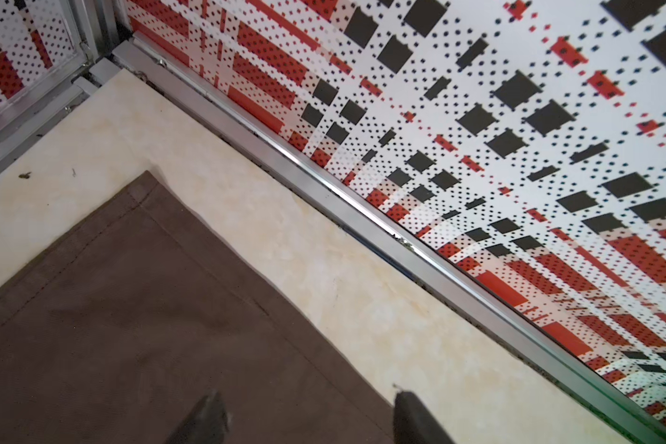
> Looking through the gripper camera, what's the vertical distance between the gripper's aim line and the brown cloth @ (25, 421), in centimeters? Positive means up.
-10.8
> lateral offset of the brown cloth @ (25, 421) from the gripper fingers, in centimeters? Use signs: + is right.
-18.1
> How far back from the lens is the brown cloth @ (25, 421), in centimeters?
20.5
